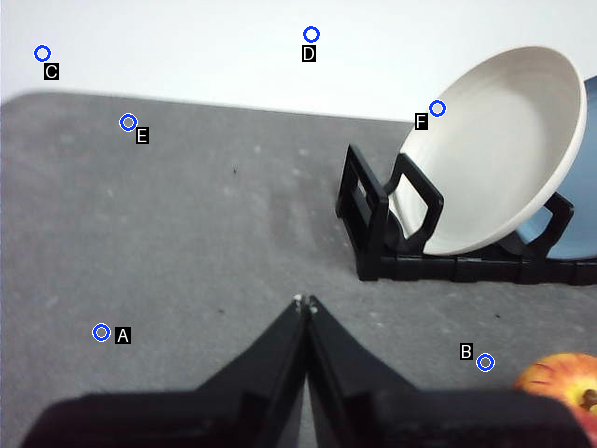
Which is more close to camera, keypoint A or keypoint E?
keypoint A
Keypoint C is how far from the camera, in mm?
679
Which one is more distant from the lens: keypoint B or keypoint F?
keypoint F
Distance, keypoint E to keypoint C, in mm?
221
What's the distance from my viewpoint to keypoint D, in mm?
712
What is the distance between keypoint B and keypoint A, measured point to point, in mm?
259
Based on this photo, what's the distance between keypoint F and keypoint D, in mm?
344
